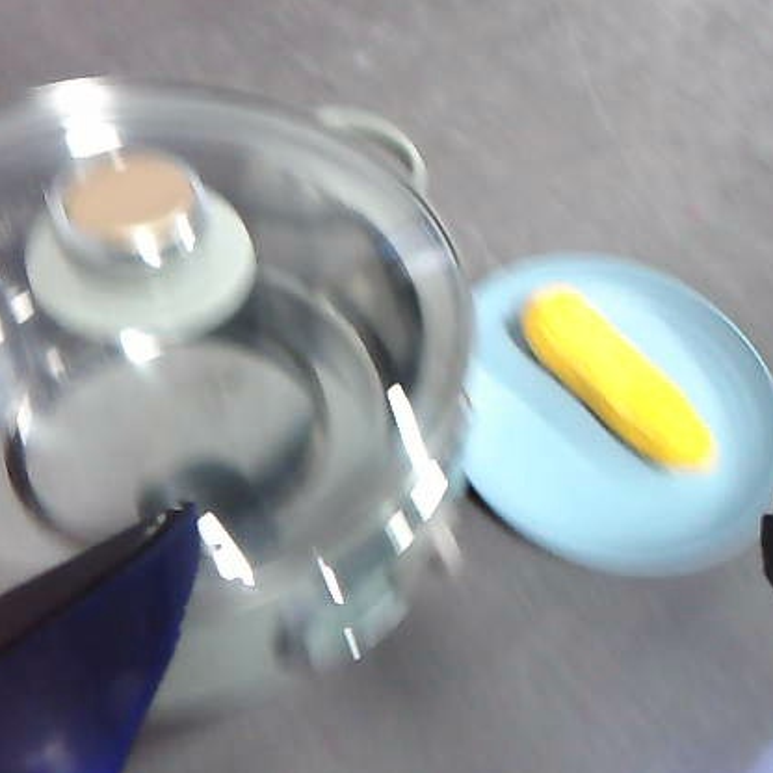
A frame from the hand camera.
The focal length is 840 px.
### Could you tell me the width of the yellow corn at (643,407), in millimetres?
44 millimetres

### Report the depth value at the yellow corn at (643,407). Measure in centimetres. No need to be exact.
46 centimetres

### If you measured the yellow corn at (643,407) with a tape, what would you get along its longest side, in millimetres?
139 millimetres

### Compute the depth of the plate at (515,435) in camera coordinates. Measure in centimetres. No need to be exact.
46 centimetres

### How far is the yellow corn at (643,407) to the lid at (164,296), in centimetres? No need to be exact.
27 centimetres

